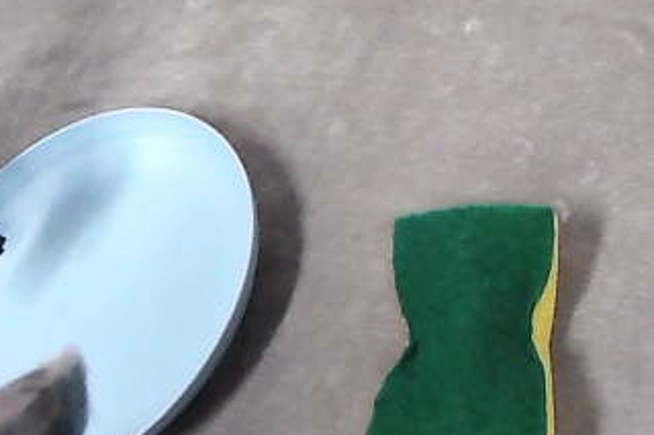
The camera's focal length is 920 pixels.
> my fingertips and the cloth at pixel (475, 337): how far apart?
208 mm
